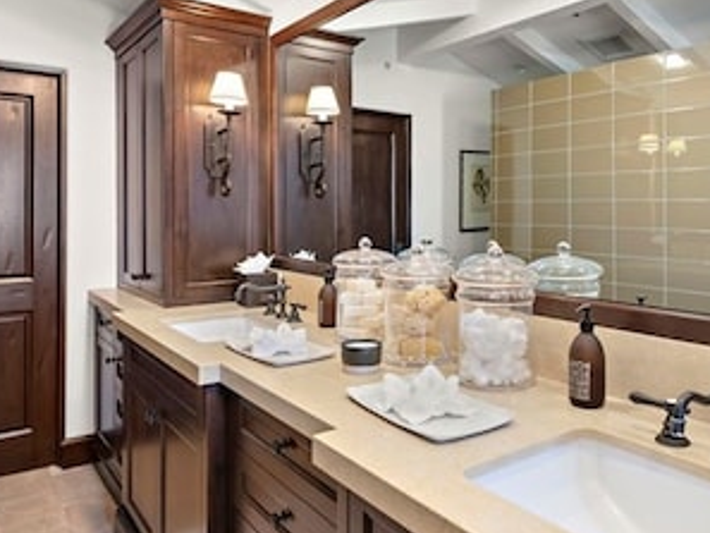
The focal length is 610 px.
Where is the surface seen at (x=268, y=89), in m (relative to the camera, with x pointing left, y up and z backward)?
(0.41, 0.89, -3.03)

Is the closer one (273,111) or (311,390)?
(311,390)

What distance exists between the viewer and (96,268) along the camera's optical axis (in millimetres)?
3510

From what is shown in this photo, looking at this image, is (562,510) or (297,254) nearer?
(562,510)

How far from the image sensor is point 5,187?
3.28 metres

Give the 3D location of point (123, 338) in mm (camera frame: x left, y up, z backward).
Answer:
(905, -272, -2596)

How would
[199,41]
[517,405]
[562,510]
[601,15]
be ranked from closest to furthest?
[562,510] < [517,405] < [601,15] < [199,41]

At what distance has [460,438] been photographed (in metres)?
1.13

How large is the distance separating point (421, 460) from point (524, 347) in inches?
20.3

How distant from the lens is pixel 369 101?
2.47 metres

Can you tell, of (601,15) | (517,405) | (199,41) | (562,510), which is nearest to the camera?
(562,510)

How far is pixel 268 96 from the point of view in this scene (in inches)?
119

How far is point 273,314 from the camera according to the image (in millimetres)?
2564

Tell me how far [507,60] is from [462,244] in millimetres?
653

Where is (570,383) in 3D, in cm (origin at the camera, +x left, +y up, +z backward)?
(-48, -25, -131)

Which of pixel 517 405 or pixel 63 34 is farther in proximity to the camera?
pixel 63 34

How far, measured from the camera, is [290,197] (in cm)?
296

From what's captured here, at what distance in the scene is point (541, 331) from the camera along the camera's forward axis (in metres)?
1.53

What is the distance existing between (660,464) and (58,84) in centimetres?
338

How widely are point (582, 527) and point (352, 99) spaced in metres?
1.94

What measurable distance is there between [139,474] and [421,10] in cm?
199

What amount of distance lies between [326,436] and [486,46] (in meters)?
1.44

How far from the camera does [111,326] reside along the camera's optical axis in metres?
2.99
